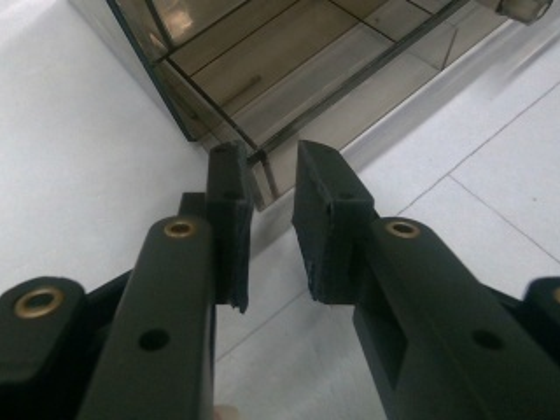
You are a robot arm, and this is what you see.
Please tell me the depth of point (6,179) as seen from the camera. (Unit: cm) Point (6,179) sits about 14.2 centimetres away.
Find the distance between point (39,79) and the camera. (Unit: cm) It's about 16.3 centimetres away.
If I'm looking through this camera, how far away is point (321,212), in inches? 3.2 inches, roughly.
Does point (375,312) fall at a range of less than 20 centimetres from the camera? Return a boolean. true
